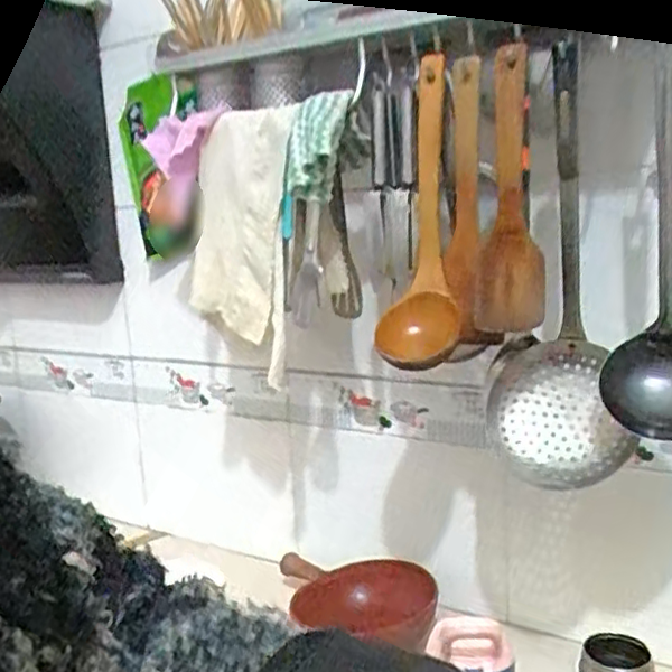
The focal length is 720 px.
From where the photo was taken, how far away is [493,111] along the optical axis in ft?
2.325

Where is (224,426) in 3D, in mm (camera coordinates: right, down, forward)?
(-179, 145, 1153)

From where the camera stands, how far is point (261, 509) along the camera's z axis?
3.713ft

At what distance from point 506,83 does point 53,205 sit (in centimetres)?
81.3

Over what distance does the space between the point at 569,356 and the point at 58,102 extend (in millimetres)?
917

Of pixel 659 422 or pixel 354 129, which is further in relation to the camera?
pixel 354 129

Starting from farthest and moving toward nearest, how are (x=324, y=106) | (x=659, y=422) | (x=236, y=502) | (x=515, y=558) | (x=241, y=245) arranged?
(x=236, y=502) > (x=515, y=558) > (x=241, y=245) > (x=324, y=106) > (x=659, y=422)

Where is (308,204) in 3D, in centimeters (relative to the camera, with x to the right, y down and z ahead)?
(-3.0, -14.3, 77.9)

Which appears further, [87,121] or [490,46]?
[87,121]

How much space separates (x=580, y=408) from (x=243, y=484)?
60.5 centimetres

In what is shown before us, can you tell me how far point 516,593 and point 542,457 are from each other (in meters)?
0.288

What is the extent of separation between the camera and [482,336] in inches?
28.22

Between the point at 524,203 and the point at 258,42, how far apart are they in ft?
1.292

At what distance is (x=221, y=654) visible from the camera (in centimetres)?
26.0

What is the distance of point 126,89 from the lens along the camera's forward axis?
44.04 inches

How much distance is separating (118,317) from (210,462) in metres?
0.293

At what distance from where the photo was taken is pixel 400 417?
0.960 meters

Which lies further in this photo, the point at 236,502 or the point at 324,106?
the point at 236,502

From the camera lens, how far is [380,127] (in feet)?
2.506

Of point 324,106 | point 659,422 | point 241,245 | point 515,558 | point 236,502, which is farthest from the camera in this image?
point 236,502

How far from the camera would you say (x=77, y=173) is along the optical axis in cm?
119.5

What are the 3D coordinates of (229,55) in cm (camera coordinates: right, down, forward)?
(-13.4, -35.1, 89.7)

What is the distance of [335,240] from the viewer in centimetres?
81.6
